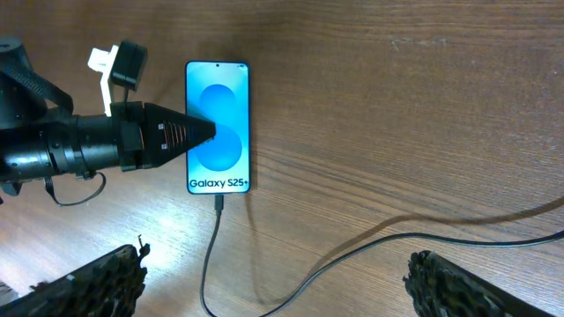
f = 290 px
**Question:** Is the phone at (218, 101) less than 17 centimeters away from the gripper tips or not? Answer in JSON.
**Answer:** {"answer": false}

